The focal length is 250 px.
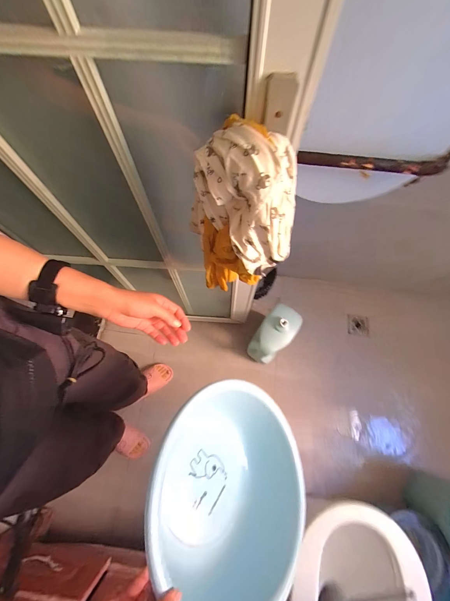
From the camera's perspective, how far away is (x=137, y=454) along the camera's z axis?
42.16 inches

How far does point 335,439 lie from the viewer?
1185 millimetres

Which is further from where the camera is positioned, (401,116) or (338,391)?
(338,391)

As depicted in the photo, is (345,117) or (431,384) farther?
(431,384)

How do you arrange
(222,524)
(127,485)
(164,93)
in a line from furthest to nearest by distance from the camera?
(127,485)
(222,524)
(164,93)

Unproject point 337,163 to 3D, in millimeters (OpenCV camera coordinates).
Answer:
(224, -274, 494)

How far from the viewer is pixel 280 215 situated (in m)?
0.327

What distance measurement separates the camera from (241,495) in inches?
22.97

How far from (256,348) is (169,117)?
90.3 centimetres

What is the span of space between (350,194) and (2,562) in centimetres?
133.3

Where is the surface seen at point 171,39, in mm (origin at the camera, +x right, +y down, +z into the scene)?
(-52, -255, 242)

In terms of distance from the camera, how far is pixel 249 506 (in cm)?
56.8

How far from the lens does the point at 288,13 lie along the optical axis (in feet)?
1.059

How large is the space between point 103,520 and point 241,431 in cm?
91.8

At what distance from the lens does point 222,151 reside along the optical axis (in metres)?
0.286

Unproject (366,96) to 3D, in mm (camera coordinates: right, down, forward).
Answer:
(214, -308, 373)

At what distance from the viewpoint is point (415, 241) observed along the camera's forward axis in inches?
39.62

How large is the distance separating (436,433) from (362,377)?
83.3cm

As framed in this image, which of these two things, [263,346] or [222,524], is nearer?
[222,524]

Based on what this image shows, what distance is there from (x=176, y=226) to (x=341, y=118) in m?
0.495

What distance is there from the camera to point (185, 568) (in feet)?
1.604

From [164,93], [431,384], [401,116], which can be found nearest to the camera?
[164,93]

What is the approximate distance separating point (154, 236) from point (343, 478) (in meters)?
1.328
